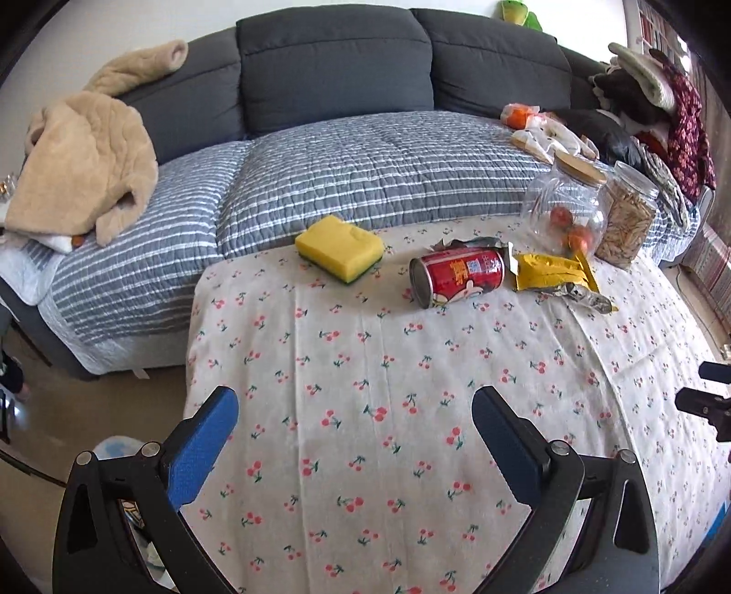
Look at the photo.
What's the distance from my viewpoint to point (351, 538) in cm? Leave out the unit.
14.4
What's the distance from my viewpoint to point (232, 296) in cm? Leave out the unit.
29.8
What's the distance from my viewpoint to point (447, 458) in cm? Leave out the unit.
17.8
What's the distance from my viewpoint to point (371, 534) in cm? Leave out the unit.
14.6
What's the distance from my viewpoint to point (269, 330) in cm? Leave out the unit.
26.7
What's the distance from my viewpoint to point (237, 209) in cm? Leave out the unit.
36.6
At what distance from the camera does point (320, 159) appear in cm? Leave out the unit.
41.0
Work out how far point (232, 296) is from point (371, 534). (Unit: cm) Leave out the unit.
27.3
